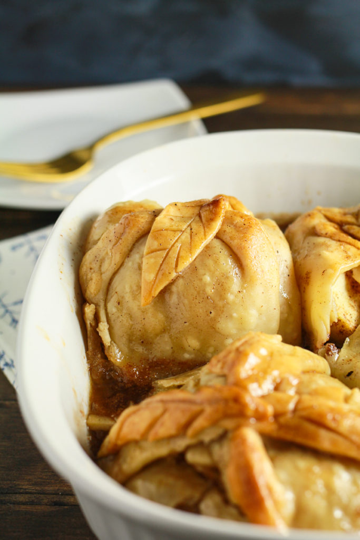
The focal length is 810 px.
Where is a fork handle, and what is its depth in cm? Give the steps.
Location: (181, 117)
Endpoints: (91, 145), (263, 95)
Size in pixels = √((263 − 91)² + (145 − 95)²) = 179 px
True size ≈ 12.4 cm
Distance from the camera = focal length × true size / size in pixels = 810 × 12.4 / 179 = 56.1 cm
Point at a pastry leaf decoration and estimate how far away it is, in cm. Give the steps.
Location: (178, 241)
Endpoints: (141, 304), (220, 196)
Size in pixels = √((220 − 141)² + (304 − 196)²) = 134 px
True size ≈ 5.1 cm
Distance from the camera = focal length × true size / size in pixels = 810 × 5.1 / 134 = 30.8 cm
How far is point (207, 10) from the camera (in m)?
0.745
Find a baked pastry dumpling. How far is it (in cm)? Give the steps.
Location: (185, 283)
Endpoints: (83, 292), (292, 270)
Size in pixels = √((292 − 83)² + (292 − 270)²) = 210 px
True size ≈ 8.2 cm
Distance from the camera = focal length × true size / size in pixels = 810 × 8.2 / 210 = 31.6 cm
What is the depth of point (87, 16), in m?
0.754
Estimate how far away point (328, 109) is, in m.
0.644
